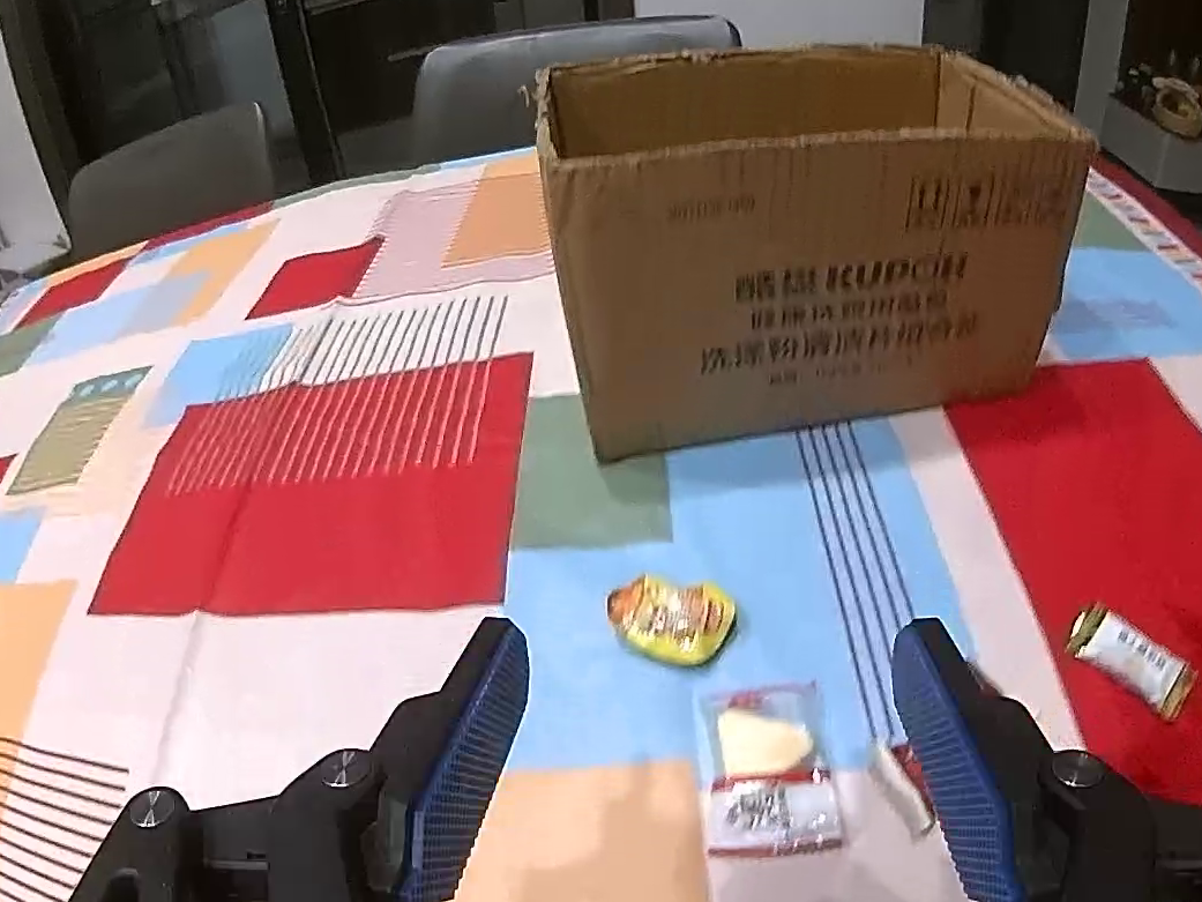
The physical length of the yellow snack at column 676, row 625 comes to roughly 4.6 cm.
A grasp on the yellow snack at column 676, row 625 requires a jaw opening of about 2.9 cm.
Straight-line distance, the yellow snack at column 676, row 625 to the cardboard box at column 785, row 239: 15.1 cm.
